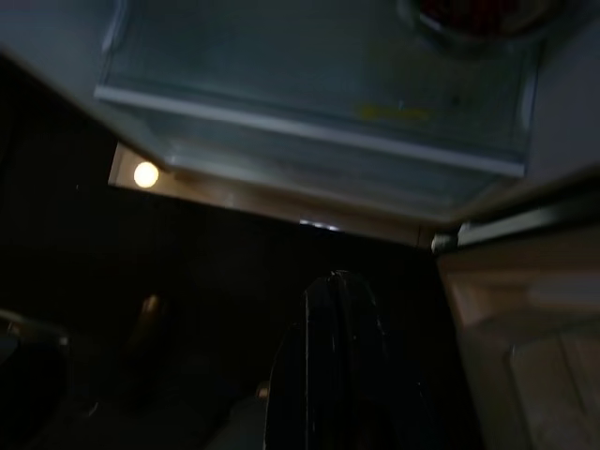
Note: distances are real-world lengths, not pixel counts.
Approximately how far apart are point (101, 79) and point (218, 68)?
0.145m

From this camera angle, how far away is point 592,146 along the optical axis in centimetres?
28.4

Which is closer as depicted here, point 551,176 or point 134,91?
point 551,176

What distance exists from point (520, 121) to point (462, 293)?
251 millimetres

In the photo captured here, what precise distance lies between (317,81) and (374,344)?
1.408 ft

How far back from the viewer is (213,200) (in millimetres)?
805

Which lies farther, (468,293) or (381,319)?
(468,293)

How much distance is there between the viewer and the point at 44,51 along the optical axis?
38.2 centimetres

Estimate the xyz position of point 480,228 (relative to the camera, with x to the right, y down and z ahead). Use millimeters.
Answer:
(258, 11, 538)

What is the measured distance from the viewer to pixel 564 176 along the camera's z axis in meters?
0.314

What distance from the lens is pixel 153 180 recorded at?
0.816 m

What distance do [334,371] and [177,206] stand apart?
79.7 centimetres

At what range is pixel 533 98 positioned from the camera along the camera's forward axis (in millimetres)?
395

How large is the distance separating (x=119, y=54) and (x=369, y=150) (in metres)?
0.333

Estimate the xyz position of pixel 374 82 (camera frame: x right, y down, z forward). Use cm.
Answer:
(8.9, -16.4, 45.1)

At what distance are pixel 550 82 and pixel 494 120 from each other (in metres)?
0.062

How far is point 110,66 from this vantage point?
0.468 metres

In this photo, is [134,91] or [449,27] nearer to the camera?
[449,27]

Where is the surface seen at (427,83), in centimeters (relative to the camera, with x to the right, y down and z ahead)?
(15.0, -16.0, 44.1)

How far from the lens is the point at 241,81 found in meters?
0.461

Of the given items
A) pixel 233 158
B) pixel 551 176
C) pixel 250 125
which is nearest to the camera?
pixel 551 176

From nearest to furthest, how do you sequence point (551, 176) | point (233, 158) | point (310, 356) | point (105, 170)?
point (310, 356) → point (551, 176) → point (233, 158) → point (105, 170)

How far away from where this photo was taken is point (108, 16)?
1.487ft
